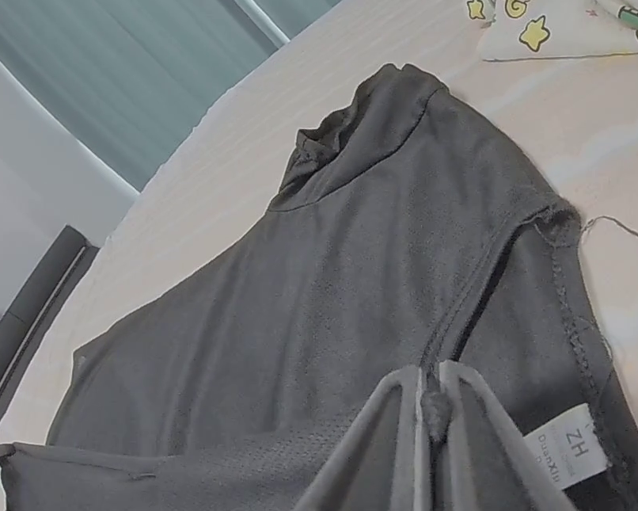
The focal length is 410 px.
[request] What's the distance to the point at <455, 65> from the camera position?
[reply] 11.1 inches.
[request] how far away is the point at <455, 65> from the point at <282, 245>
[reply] 7.5 inches.
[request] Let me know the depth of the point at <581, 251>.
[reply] 5.1 inches.
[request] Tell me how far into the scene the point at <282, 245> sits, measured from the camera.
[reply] 12.0 inches.
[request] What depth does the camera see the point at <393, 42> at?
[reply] 17.2 inches.
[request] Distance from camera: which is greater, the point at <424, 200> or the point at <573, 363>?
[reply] The point at <424, 200>.
